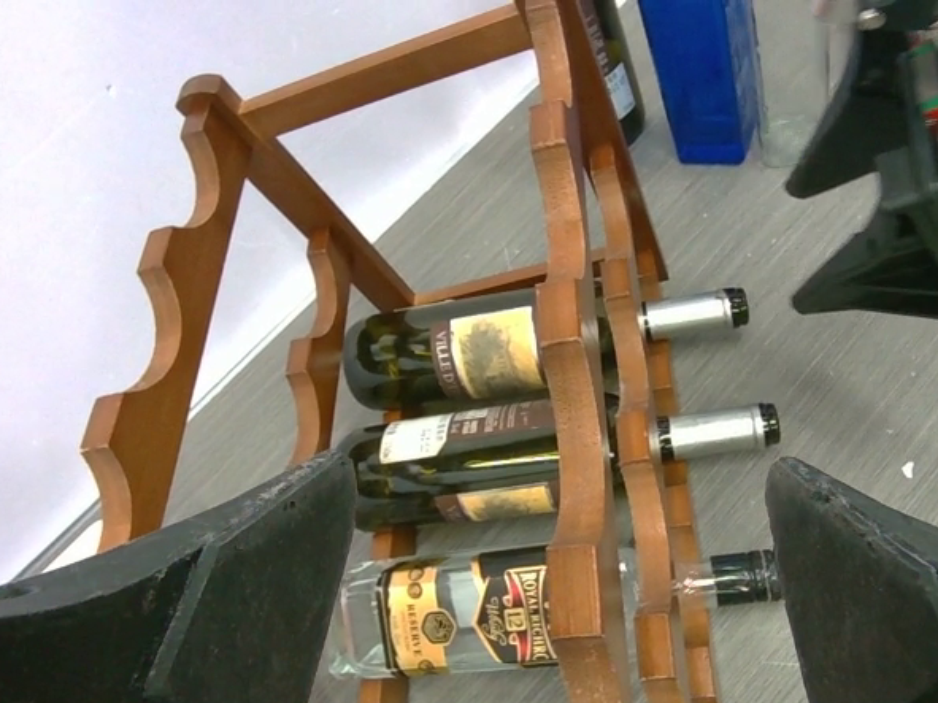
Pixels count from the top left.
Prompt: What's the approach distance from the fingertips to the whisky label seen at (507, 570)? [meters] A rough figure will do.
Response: Close to 0.09 meters.

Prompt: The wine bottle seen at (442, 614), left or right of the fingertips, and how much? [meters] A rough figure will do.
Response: That's 0.07 meters to the left.

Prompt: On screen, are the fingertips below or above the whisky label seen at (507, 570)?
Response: The fingertips appear above the whisky label seen at (507, 570) in the shot.

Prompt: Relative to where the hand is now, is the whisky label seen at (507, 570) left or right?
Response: Looks like left.

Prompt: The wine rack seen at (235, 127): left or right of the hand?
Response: Left.

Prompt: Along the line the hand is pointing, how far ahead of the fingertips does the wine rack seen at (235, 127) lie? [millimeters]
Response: Something like 288 millimeters.

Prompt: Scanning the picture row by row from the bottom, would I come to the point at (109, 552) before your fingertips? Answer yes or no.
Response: Yes.

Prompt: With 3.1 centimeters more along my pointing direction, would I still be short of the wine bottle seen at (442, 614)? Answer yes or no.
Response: yes

